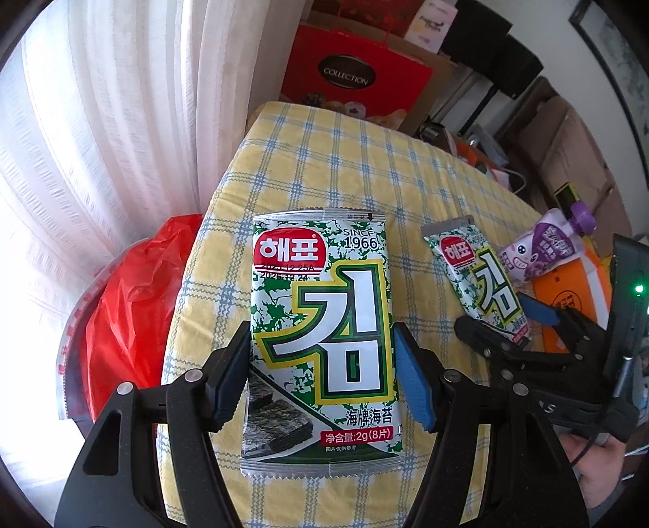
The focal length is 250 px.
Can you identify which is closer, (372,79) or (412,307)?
(412,307)

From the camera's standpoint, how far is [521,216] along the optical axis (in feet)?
0.94

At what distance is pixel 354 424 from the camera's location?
0.295ft

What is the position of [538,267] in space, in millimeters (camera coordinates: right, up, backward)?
(216, -6, -181)

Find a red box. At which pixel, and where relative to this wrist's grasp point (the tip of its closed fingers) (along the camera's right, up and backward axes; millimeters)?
[352, 73], offset (60, 408, -262)

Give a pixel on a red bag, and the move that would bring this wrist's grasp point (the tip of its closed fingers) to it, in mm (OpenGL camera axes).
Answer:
(134, 292), offset (-186, 4, -64)

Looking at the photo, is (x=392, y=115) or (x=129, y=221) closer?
(x=129, y=221)

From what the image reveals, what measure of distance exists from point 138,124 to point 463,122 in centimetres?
112.3

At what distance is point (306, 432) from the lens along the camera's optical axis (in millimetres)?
87

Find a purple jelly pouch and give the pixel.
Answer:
[544,252]

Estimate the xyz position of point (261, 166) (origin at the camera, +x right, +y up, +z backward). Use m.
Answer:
(-0.049, 0.075, -0.185)

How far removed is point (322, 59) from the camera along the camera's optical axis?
36.7 centimetres

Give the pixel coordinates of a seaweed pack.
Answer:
[322, 336]

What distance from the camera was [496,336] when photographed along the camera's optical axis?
125 mm

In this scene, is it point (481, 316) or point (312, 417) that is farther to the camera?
point (481, 316)

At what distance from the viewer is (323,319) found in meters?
0.11

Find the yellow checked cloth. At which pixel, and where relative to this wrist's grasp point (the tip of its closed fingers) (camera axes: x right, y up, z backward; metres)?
[344, 163], offset (0.020, 0.123, -0.082)

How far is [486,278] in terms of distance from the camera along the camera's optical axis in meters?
0.18

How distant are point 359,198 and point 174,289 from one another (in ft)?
0.63

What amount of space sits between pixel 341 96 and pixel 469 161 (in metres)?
0.43

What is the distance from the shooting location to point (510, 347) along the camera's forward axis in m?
0.11

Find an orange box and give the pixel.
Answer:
(568, 301)

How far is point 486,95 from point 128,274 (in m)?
1.13
